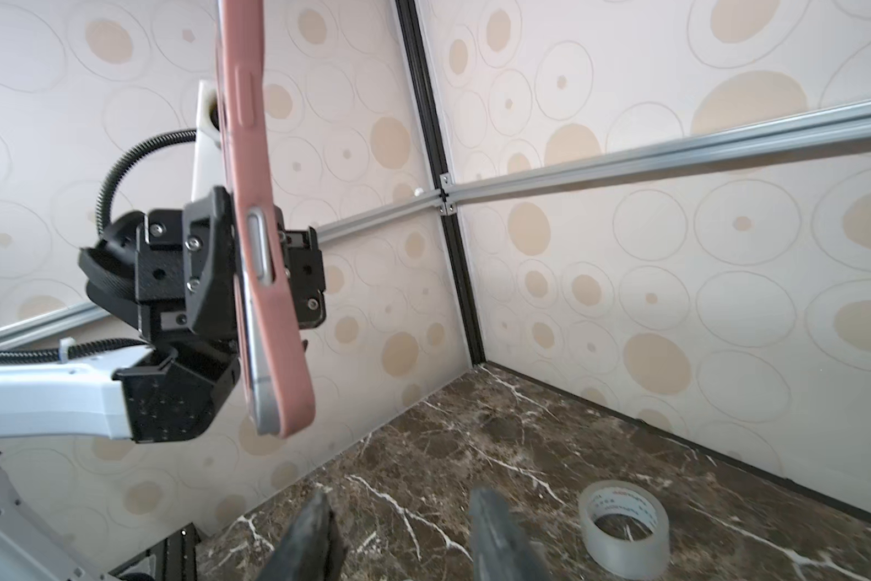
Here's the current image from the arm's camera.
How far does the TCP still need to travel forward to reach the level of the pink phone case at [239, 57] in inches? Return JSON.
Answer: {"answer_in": 2.6}
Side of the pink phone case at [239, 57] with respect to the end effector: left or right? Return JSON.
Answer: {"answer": "left"}
